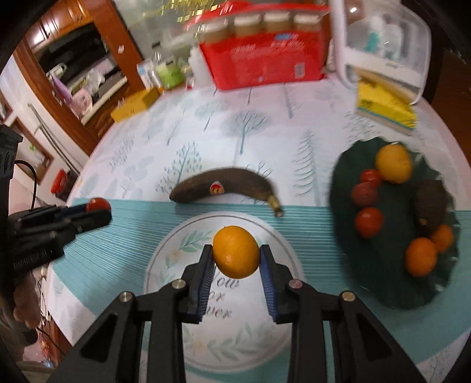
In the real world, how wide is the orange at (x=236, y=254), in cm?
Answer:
Approximately 2.8 centimeters
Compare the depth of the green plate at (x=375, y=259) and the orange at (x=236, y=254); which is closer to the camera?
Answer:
The orange
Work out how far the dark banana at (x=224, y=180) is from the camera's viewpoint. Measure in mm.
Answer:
Approximately 219 millimeters
